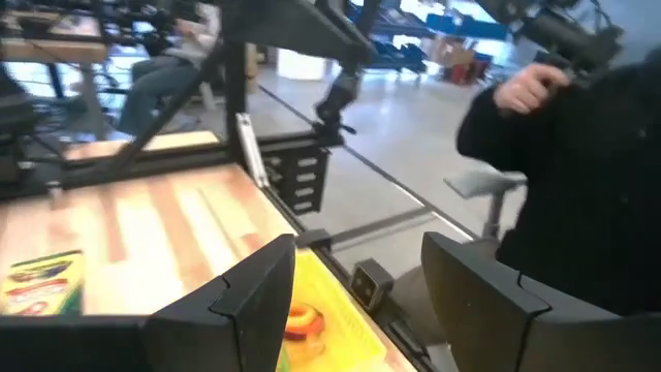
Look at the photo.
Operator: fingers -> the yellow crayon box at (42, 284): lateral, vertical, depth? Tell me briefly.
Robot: The move is 343 mm left, 176 mm down and 221 mm forward.
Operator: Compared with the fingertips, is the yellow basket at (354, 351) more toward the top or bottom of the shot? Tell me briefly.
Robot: The yellow basket at (354, 351) is nearer the bottom of the shot than the fingertips.
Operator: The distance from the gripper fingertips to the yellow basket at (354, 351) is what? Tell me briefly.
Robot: Close to 280 mm.
